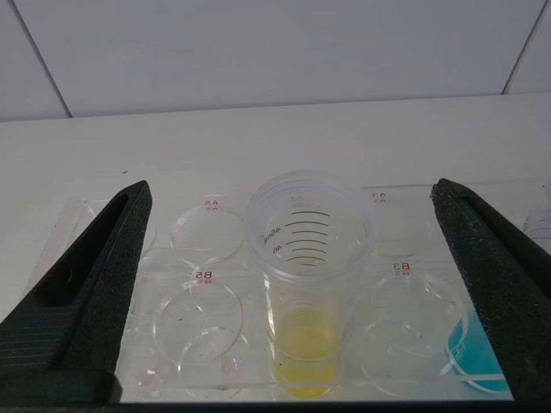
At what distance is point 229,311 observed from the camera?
20.7 cm

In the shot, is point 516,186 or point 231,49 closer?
point 516,186

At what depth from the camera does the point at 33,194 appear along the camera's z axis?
0.27 m

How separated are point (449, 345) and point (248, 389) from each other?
102 mm

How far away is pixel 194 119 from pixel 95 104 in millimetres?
93

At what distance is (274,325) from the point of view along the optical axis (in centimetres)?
19.8

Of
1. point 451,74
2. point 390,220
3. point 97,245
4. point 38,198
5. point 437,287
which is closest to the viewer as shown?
point 97,245

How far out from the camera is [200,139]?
311mm

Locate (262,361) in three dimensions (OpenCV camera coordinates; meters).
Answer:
(-0.007, 0.078, 0.188)

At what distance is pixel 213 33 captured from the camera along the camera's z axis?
289mm

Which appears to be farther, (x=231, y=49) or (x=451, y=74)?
(x=451, y=74)

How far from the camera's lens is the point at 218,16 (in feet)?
0.92

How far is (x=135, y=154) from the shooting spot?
302mm

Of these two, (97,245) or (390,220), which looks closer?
(97,245)

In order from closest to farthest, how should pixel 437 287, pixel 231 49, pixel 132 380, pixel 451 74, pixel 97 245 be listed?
pixel 97 245 → pixel 132 380 → pixel 437 287 → pixel 231 49 → pixel 451 74

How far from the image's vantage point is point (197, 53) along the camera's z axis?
0.30 metres

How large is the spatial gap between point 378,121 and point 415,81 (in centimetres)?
5.1

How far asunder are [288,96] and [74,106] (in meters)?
0.20

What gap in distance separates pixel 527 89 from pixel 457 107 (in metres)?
0.07

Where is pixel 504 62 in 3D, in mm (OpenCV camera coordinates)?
(195, -123, 318)

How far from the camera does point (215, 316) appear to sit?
0.673 feet

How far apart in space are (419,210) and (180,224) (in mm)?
163

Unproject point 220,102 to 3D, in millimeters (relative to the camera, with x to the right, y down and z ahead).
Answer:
(-51, -95, 336)
